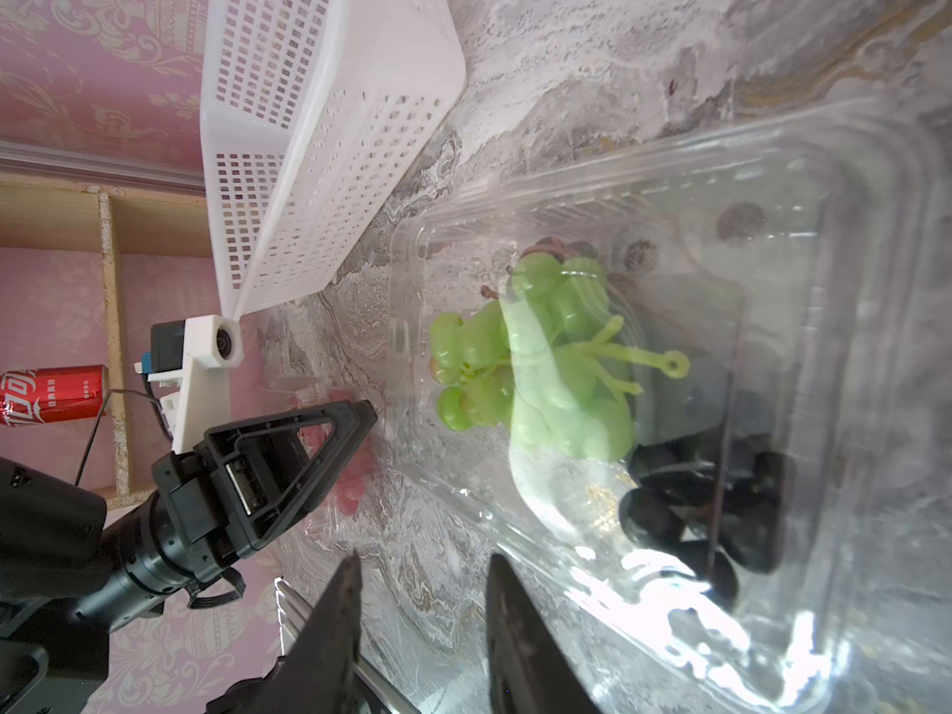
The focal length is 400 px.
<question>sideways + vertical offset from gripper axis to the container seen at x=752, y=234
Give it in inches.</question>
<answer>right by 4.5, up by 2.3</answer>
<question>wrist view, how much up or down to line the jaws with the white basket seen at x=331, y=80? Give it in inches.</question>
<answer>up by 4.3</answer>
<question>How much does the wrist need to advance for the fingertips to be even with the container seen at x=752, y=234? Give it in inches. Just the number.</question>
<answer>3.1</answer>
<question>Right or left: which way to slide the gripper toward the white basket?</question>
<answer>left</answer>
